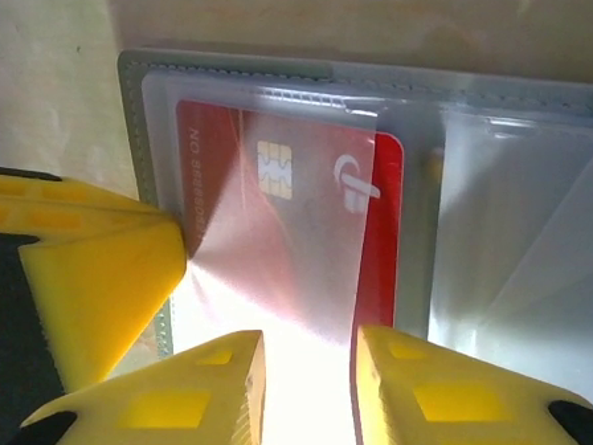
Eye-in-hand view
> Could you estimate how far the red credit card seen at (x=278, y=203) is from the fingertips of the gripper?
3.0cm.
